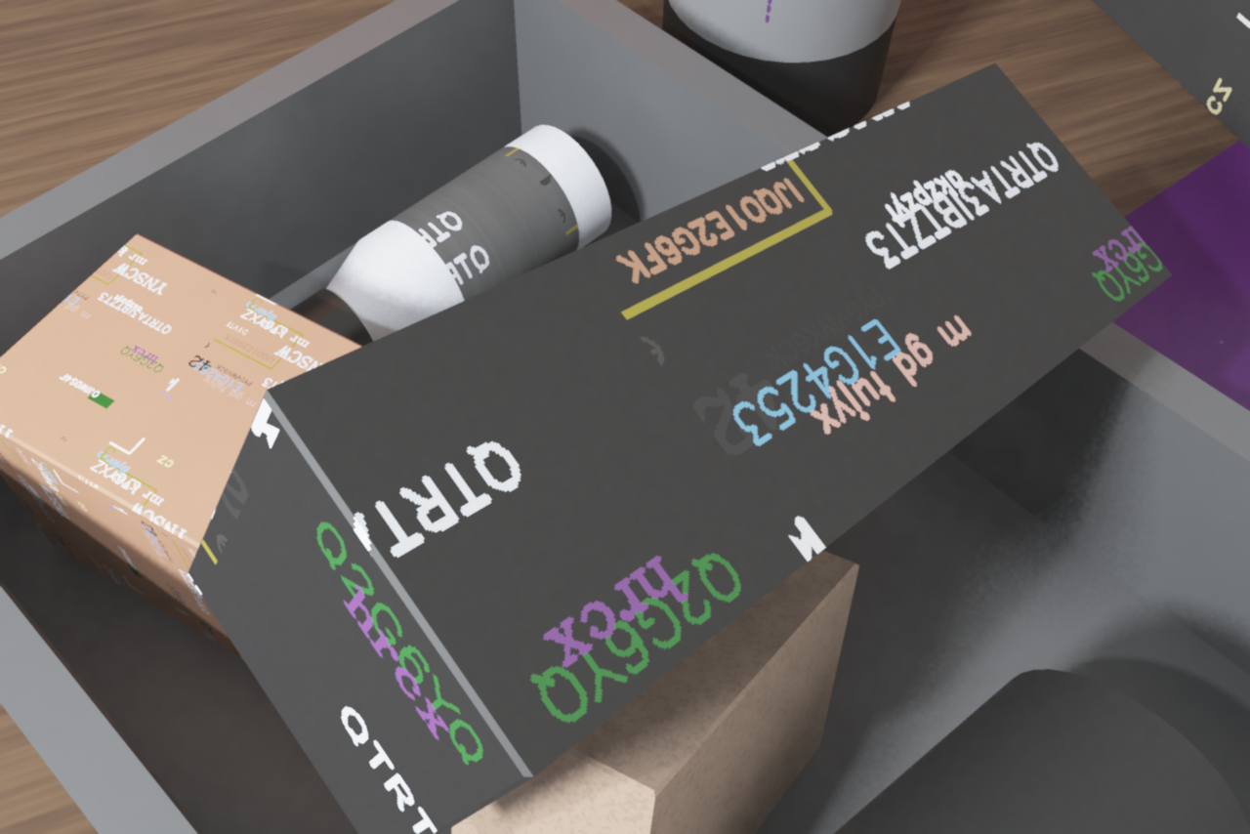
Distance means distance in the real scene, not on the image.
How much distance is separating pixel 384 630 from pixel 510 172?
0.24 metres

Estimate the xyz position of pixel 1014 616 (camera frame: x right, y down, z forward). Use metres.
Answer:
(0.112, 0.057, 0.358)

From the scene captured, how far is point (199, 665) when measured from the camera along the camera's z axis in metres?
0.34

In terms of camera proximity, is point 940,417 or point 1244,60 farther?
point 1244,60

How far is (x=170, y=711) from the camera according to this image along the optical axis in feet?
1.10

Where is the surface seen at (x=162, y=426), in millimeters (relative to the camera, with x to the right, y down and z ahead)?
(-113, 2, 303)

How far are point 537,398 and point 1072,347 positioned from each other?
12.6 cm

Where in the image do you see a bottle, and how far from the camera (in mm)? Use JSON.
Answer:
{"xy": [468, 237], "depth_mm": 384}

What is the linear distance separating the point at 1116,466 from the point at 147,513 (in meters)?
0.25

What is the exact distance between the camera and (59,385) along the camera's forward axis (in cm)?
30.9

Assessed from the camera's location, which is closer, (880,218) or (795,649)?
(880,218)

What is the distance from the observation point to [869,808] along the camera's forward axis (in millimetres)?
270

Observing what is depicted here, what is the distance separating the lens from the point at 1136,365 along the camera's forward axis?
0.32m

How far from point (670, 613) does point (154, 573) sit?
0.19 metres

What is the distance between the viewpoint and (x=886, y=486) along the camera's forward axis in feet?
0.71

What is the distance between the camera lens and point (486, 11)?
16.21 inches

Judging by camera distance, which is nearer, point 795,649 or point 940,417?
point 940,417

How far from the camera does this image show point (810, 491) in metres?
0.21
